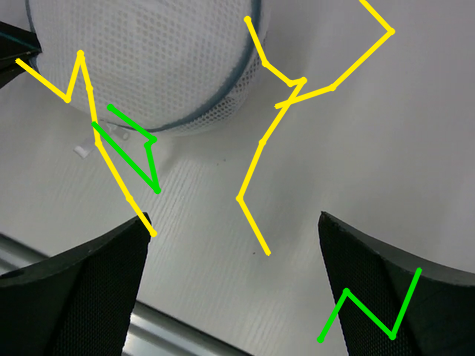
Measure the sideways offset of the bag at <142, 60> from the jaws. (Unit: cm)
left: 5.7
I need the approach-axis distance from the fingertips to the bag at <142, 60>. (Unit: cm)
9.5
